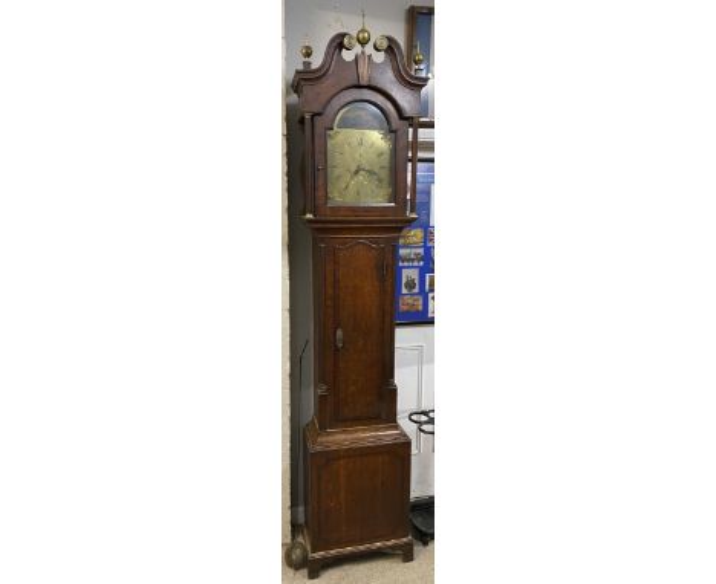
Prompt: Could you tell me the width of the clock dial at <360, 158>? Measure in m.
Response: 0.26

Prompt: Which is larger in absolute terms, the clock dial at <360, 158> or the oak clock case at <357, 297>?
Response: oak clock case

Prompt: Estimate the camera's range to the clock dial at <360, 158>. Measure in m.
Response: 3.48

